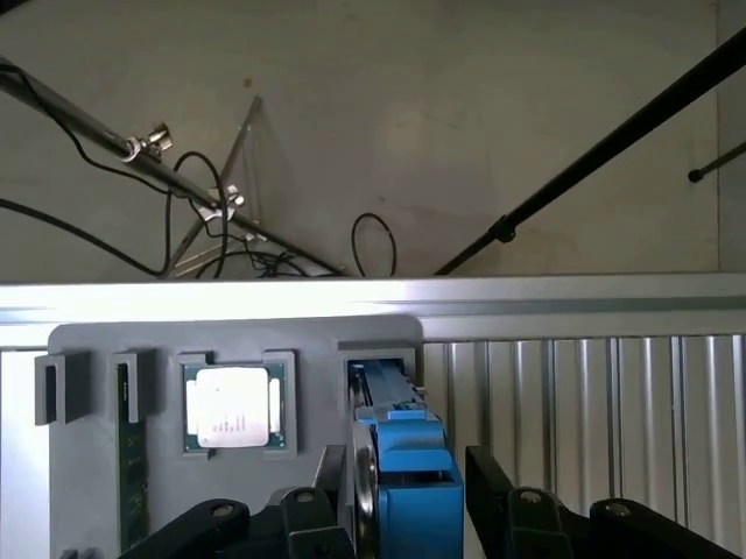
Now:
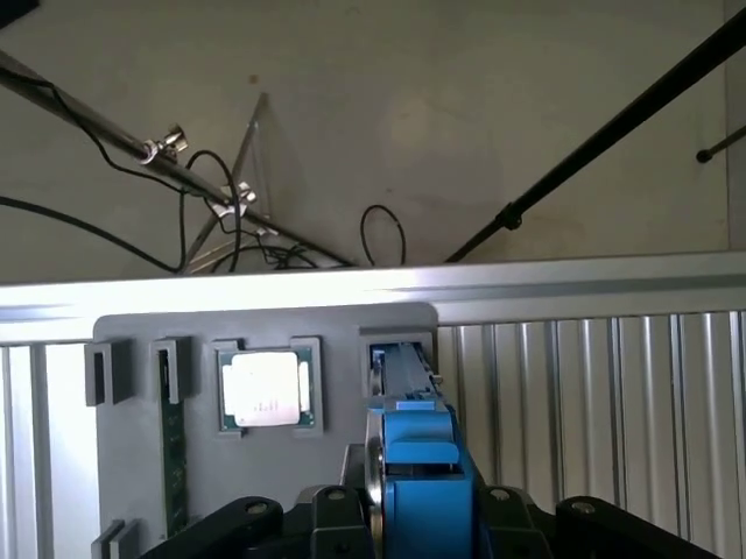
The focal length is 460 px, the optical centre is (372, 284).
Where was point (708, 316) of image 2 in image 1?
[711, 339]
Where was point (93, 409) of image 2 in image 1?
[46, 428]
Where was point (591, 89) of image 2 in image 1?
[586, 104]
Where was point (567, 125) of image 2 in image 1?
[561, 139]
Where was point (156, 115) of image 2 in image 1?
[146, 116]
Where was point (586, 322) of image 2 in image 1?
[585, 341]
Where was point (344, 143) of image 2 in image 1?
[337, 151]
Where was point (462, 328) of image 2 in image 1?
[453, 345]
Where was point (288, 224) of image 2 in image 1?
[277, 230]
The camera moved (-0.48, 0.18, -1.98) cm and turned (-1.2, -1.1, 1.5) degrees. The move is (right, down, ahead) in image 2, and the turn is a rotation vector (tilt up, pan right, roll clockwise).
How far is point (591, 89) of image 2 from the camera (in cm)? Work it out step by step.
In image 1: (586, 104)
Lens distortion: small
With the camera's turn undone = (586, 104) rotated by (1.2, 1.1, -1.5) degrees = (594, 85)
Disparity in y = 85 - 89 = -4 px, too small to triangulate
Depth by eye ≈ 115.2 cm
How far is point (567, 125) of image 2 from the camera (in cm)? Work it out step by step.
In image 1: (561, 139)
Lens distortion: small
With the camera's turn undone = (561, 139) rotated by (1.2, 1.1, -1.5) degrees = (569, 122)
Disparity in y = 122 - 125 = -3 px, too small to triangulate
Depth by eye ≈ 114.6 cm
